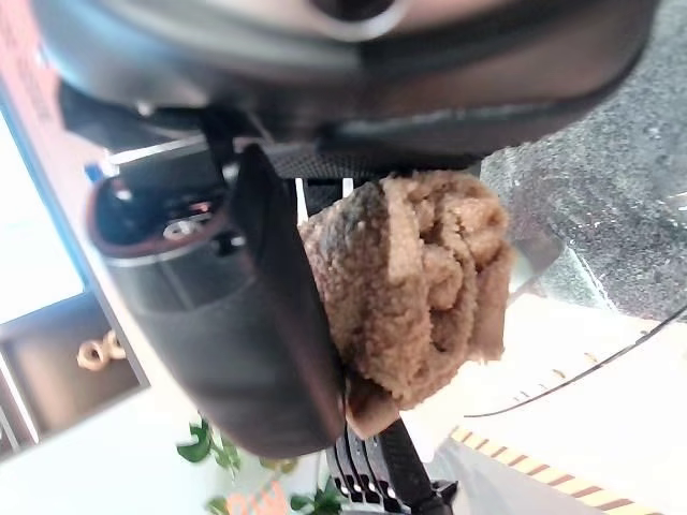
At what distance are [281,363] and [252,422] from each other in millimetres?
20

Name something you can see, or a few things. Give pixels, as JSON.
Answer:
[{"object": "wad", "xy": [420, 289]}]

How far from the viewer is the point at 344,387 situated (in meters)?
0.083

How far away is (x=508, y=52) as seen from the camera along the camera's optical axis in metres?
0.043

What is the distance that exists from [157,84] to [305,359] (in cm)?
5.3

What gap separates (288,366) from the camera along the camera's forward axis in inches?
2.54

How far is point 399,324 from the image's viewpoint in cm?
7.5

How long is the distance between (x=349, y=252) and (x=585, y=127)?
0.544 metres

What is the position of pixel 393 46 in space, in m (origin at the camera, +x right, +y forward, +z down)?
(0.006, 0.041, -0.028)

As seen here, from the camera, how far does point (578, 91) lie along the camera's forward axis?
0.166ft

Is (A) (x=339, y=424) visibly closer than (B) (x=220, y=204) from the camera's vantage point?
No

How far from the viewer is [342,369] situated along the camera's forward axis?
3.31 inches

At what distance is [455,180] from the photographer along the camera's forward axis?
0.247ft

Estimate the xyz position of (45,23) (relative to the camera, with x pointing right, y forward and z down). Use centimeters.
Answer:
(-3.7, 4.0, -3.0)

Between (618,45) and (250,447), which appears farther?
(250,447)

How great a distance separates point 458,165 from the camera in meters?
0.071

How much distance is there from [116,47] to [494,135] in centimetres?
5.8

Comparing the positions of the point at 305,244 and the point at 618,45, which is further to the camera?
the point at 305,244
